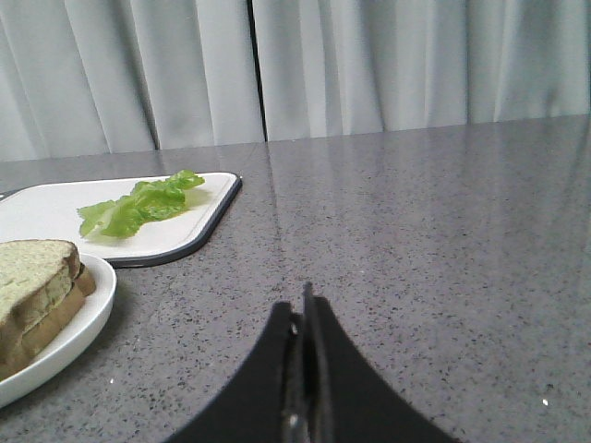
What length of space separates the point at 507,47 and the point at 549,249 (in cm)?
45.8

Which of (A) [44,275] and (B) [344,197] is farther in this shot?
(B) [344,197]

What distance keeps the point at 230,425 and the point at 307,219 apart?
0.386 metres

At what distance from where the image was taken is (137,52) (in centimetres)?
75.7

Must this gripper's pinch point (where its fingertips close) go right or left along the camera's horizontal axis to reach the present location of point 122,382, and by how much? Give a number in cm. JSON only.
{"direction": "left", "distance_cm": 9.9}

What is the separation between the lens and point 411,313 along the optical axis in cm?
28.9

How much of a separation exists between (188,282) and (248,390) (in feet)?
0.953

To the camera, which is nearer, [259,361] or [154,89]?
[259,361]

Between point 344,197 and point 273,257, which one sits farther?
point 344,197

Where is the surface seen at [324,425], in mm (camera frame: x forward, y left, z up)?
(66, -5, -31)

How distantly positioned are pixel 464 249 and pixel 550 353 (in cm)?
12.3

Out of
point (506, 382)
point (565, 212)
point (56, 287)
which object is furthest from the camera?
point (565, 212)

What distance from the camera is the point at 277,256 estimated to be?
38.2cm

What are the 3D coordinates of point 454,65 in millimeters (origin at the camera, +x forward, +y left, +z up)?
(711, -252, 225)

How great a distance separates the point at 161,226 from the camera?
45.2 centimetres

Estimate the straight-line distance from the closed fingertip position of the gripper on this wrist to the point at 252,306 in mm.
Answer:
204

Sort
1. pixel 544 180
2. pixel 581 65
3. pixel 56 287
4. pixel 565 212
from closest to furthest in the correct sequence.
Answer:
pixel 56 287, pixel 565 212, pixel 544 180, pixel 581 65

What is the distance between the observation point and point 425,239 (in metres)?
0.381

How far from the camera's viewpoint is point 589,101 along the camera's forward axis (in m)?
0.713

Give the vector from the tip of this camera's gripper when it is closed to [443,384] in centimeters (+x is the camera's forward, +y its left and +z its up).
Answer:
(11.5, -7.3, -5.6)

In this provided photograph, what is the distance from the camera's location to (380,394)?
0.072 meters

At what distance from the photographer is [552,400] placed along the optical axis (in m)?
0.216

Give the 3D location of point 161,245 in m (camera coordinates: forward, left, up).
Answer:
(0.406, 0.117, -0.031)

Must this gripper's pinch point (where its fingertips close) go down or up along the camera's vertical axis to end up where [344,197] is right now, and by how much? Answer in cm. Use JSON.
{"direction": "up", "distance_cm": 4.6}

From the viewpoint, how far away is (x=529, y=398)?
0.716ft

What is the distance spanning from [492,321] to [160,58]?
2.176ft

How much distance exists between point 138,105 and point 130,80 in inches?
1.65
